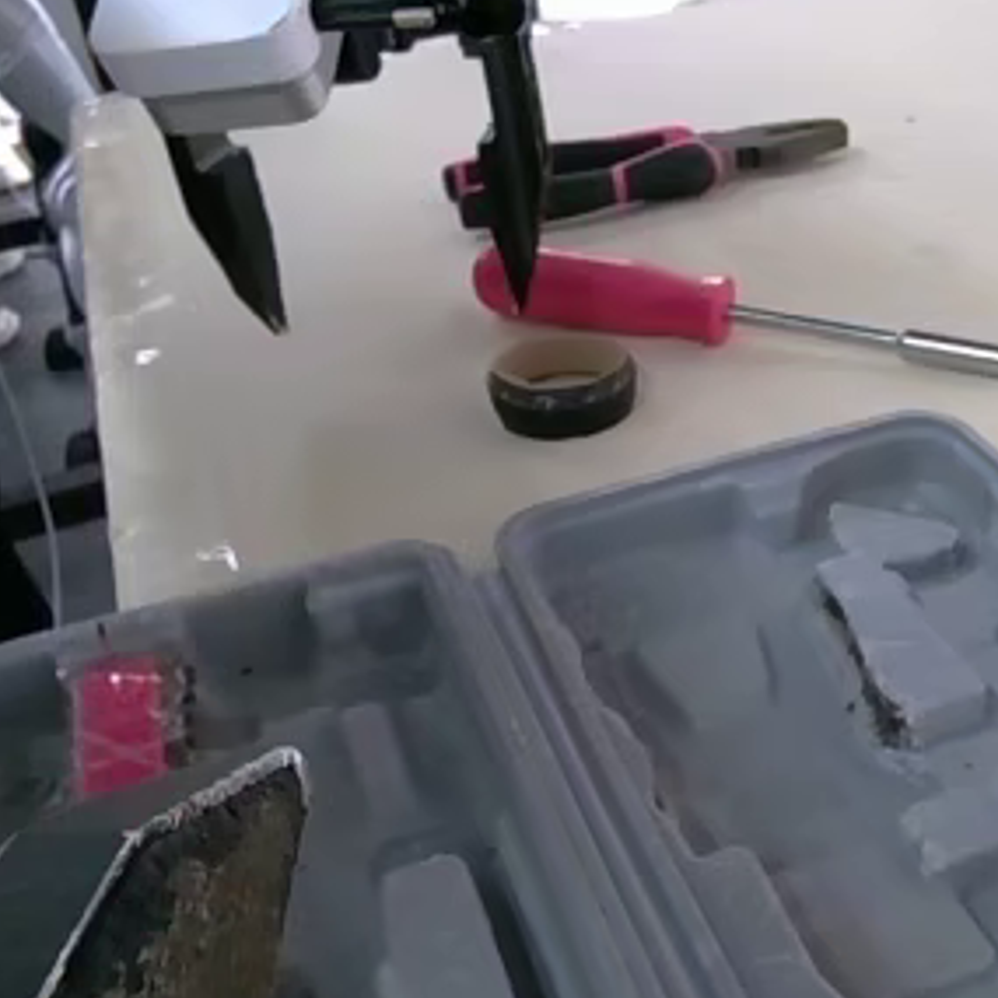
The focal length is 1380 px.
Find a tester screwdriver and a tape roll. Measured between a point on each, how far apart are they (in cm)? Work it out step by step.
Tester screwdriver: at (611, 295), depth ≈ 43.1 cm
Tape roll: at (562, 383), depth ≈ 39.5 cm
Difference across the image ≈ 3.8 cm
Depth difference = 43.1 − 39.5 = 3.6 cm
Total distance = √(difference across the image² + depth difference²) = √(3.8² + 3.6²) = 5.2 cm
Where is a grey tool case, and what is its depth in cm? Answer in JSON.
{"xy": [779, 838], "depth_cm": 26.1}
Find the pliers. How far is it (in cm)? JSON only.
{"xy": [670, 162], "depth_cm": 50.9}
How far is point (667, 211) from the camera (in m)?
0.527
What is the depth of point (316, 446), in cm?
41.2
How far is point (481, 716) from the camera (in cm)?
27.7
